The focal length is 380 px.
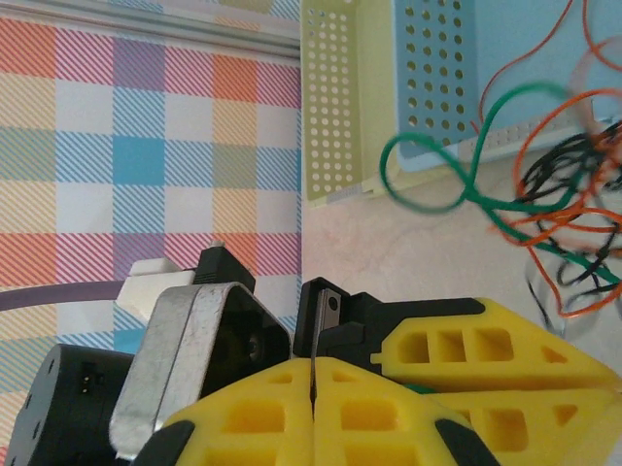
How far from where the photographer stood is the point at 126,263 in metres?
0.682

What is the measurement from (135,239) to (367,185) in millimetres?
501

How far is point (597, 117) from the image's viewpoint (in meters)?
0.165

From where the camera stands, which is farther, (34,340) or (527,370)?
(34,340)

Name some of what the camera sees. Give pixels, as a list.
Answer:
- cables (564,209)

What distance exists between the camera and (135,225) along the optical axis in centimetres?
68.7

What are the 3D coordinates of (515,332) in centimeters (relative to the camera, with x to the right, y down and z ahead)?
(6.2, 2.9, 11.2)

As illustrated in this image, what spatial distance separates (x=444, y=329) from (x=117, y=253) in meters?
0.673

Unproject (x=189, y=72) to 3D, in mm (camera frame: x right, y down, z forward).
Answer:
(-223, -308, 721)

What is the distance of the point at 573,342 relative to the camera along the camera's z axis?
257 millimetres

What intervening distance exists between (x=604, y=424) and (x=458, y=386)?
1.39 inches

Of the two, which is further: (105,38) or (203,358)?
(105,38)

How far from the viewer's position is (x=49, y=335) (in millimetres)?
641

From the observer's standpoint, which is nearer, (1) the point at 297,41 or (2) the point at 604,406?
(2) the point at 604,406

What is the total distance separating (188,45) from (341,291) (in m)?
0.710

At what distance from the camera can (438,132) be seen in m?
0.309

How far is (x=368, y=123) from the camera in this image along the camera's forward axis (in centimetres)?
49.9

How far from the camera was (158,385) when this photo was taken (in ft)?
0.285
